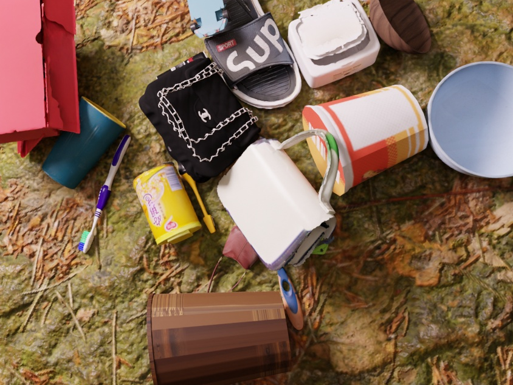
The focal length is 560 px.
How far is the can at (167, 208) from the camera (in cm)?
78.5
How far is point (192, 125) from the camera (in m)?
0.699
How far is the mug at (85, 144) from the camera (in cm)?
82.1
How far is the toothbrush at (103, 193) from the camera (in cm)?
83.1
